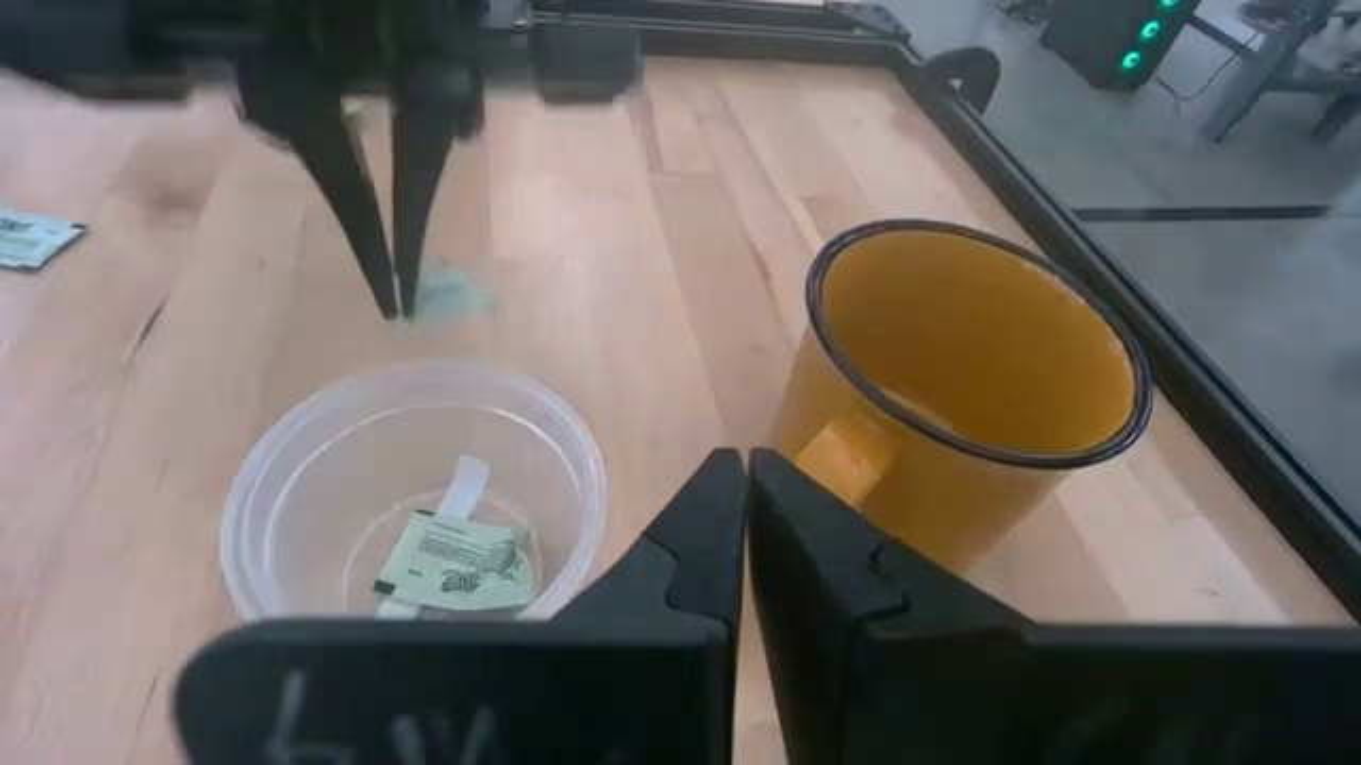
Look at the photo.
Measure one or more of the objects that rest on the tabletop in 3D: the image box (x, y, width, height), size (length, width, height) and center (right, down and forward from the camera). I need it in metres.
- clear plastic bowl: [221, 361, 385, 257]; [0.102, 0.086, 0.054]; [-0.078, 0.043, 0.224] m

